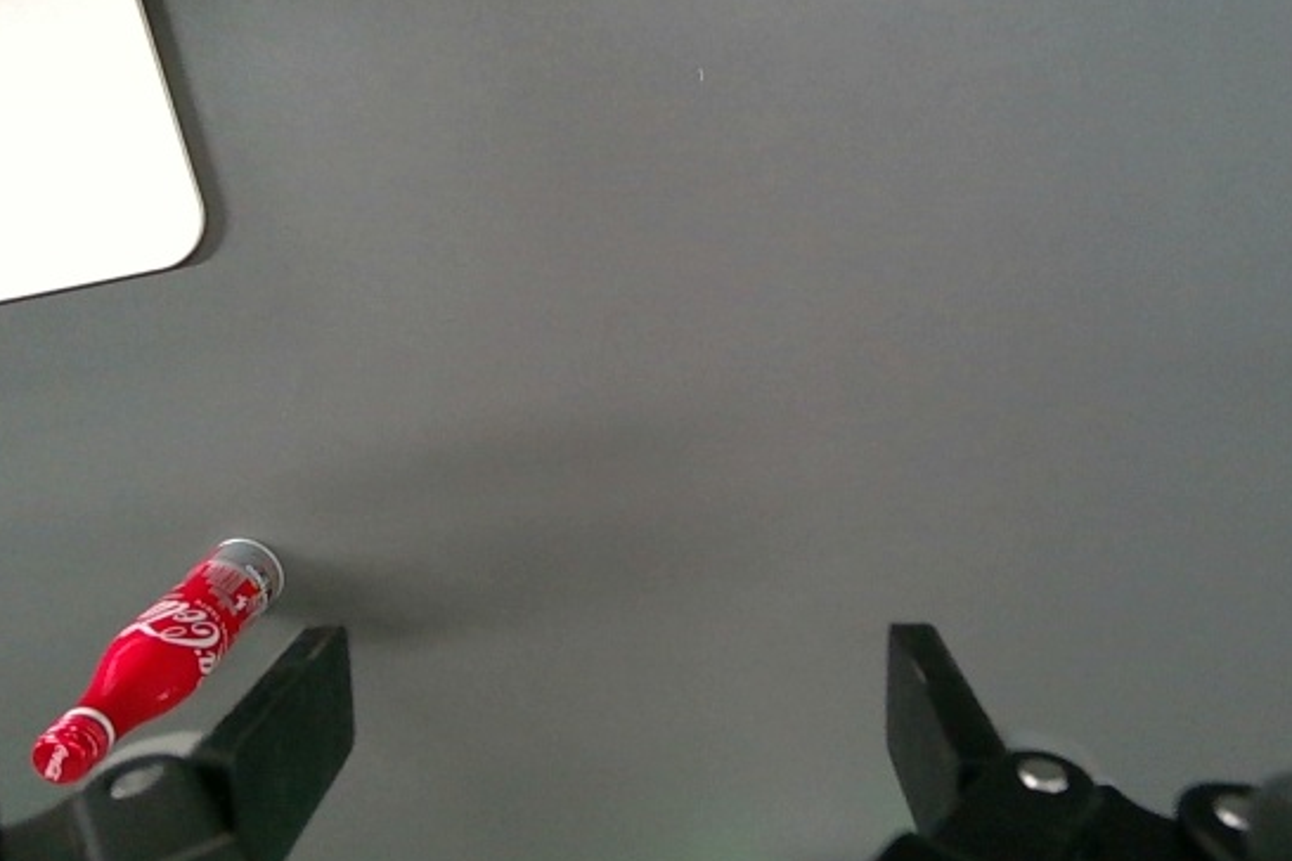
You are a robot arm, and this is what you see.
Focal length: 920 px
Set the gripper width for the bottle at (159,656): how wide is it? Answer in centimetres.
5.2 cm
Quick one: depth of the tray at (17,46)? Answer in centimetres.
53.2 cm or so.
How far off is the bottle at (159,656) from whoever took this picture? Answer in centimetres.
The camera is 49.5 cm from the bottle at (159,656).
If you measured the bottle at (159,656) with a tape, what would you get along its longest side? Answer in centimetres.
Looks like 18.8 cm.
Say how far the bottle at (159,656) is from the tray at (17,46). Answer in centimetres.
Somewhere around 36.4 cm.
